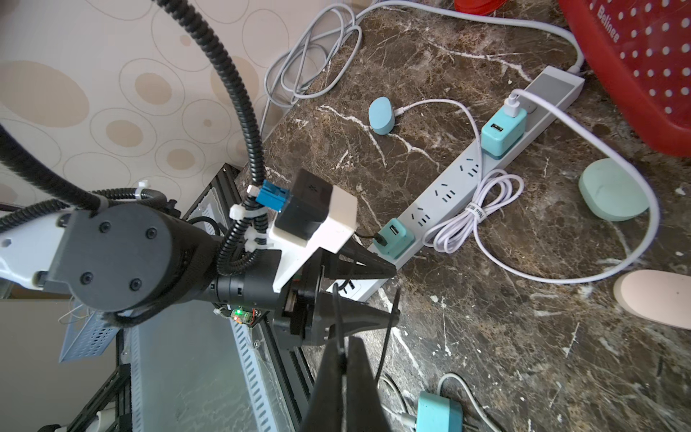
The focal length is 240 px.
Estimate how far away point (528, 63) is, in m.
0.332
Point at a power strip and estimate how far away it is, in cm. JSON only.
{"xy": [440, 203], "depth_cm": 31.2}
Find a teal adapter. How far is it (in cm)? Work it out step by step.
Pixel: (394, 239)
Endpoints: (382, 228), (404, 250)
Size in pixels = √((404 − 382)² + (250 − 228)²) = 31 px
Physical size ≈ 3.8 cm
Distance = focal length × physical size / size in pixels = 240 × 3.8 / 31 = 29.4 cm
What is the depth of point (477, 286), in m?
0.294
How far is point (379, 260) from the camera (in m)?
0.241
